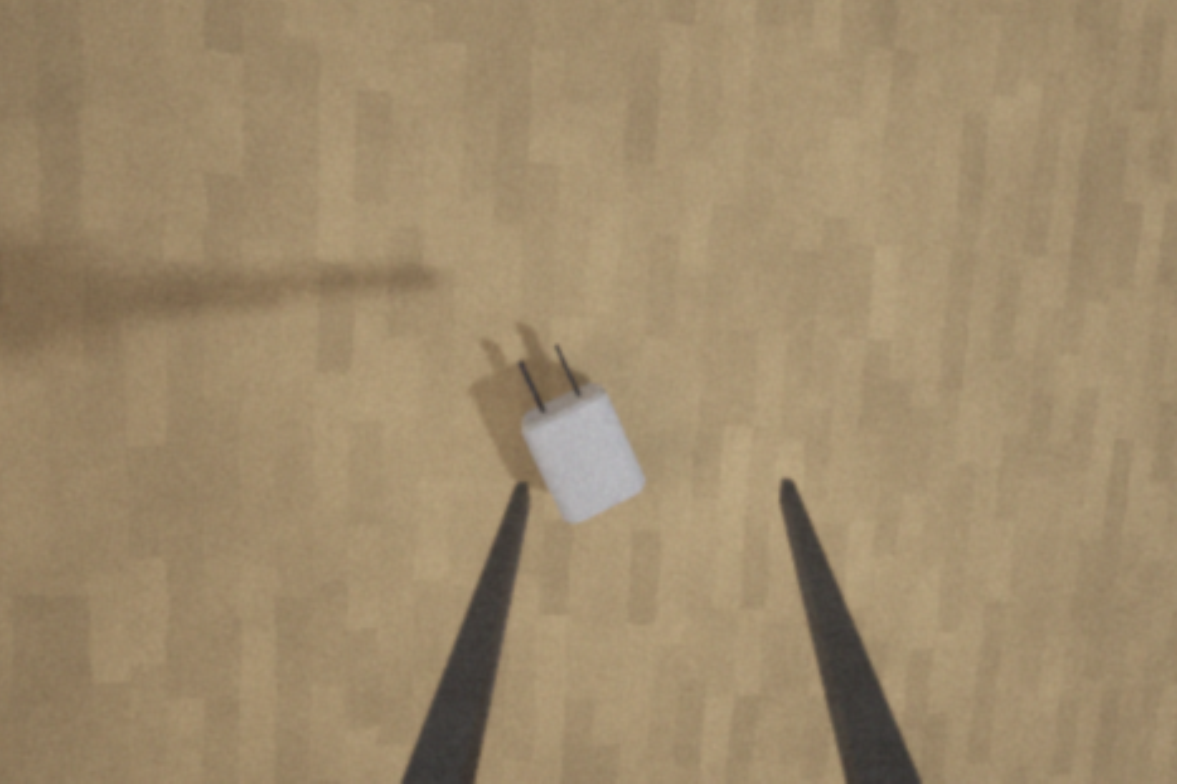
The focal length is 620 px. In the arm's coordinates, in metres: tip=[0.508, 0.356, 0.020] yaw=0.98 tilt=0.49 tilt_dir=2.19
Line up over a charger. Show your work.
Charger: at (580, 449)
Going straight down, the gripper lands at: (612, 413)
Offset right in the picture ~ -0.011 m
Offset up in the picture ~ -0.009 m
Picture right, in the arm's axes = (cos(yaw), sin(yaw)) = (cos(0.98), sin(0.98)) = (0.557, 0.830)
Picture up, in the arm's axes = (-sin(yaw), cos(yaw)) = (-0.830, 0.557)
Move = offset right * picture right + offset up * picture up = -0.011 * (0.557, 0.830) + (-0.009) * (-0.830, 0.557) = (0.001, -0.014) m
Target = tip + move = (0.508, 0.356) + (0.001, -0.014) = (0.509, 0.342) m
Length of the move = sqrt(0.001**2 + (-0.014)**2) = 0.014 m
Lined up to begin with (within 0.02 m)? 0.014 < 0.02, so yes
